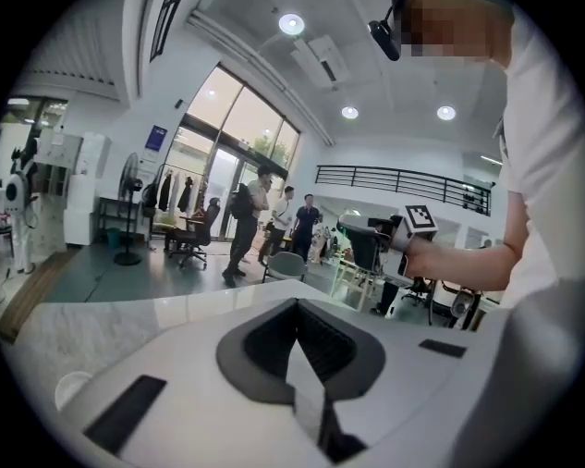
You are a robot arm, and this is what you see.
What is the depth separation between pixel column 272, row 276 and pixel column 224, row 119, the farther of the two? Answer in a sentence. Measured from the camera, pixel column 224, row 119 sits behind pixel column 272, row 276 by 0.99 m.
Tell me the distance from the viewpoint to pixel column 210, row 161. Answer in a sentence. The camera is separated from pixel column 210, row 161 by 2.75 m.
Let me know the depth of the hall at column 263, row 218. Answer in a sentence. As far as I can tell, the hall at column 263, row 218 is 4.10 m from the camera.
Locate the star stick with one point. I can't see the star stick here.
